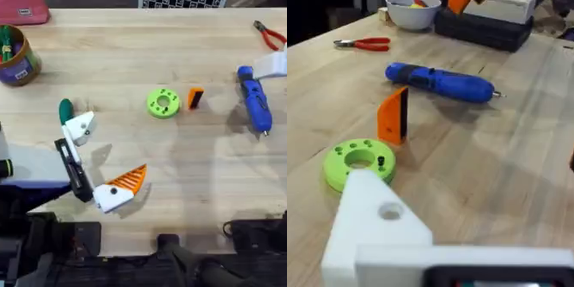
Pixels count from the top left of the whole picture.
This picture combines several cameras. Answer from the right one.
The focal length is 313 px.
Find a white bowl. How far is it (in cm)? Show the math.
Position in the image: (410, 8)
Edges: (388, 12), (437, 12)
Size in the image = 437 − 388 = 49 px
Physical size ≈ 12.9 cm
Depth = focal length × physical size / size in the image = 313 × 12.9 / 49 = 82.4 cm
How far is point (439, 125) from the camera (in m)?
0.501
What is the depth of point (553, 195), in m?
0.395
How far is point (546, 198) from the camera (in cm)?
39.0
